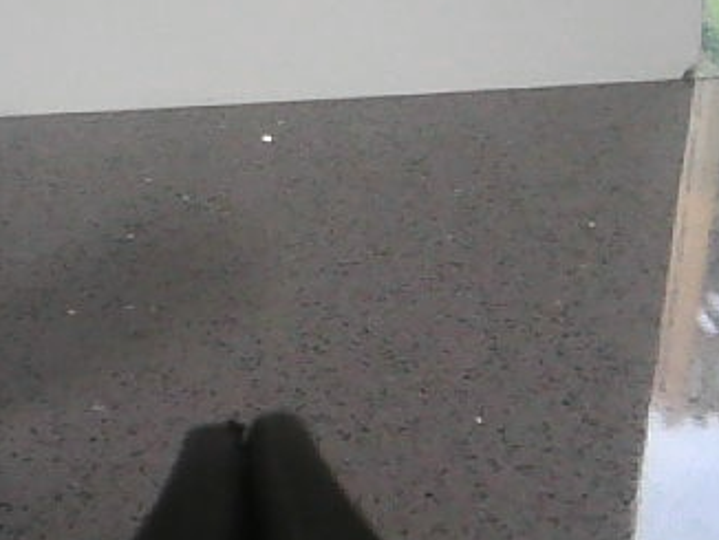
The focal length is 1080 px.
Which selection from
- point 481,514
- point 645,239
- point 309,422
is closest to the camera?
point 481,514

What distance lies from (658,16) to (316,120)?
0.19 meters

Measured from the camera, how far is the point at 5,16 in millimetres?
544

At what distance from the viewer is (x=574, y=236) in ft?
1.44

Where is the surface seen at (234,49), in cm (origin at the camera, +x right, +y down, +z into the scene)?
(-6.6, -11.8, 56.9)

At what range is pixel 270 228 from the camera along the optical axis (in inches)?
17.69

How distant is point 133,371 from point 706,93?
34.3 cm

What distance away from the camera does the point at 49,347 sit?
0.37 m

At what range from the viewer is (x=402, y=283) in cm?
40.8

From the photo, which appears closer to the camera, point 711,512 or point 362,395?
point 711,512

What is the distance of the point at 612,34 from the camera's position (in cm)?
58.7

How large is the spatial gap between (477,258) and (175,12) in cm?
23.2

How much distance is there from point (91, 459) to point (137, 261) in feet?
0.41

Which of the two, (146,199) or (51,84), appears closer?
(146,199)

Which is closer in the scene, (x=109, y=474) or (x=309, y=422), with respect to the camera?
(x=109, y=474)

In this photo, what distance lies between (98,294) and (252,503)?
1.055ft

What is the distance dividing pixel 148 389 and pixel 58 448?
38 millimetres

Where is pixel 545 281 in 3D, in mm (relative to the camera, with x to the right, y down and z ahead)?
(68, 4, 410)

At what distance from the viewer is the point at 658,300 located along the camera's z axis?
39.7 cm

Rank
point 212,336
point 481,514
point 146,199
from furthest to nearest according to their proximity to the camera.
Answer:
point 146,199 > point 212,336 > point 481,514

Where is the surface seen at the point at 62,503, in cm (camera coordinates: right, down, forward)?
(-8.3, 6.5, 30.1)

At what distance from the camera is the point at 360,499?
306mm

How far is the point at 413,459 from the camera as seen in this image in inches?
12.59
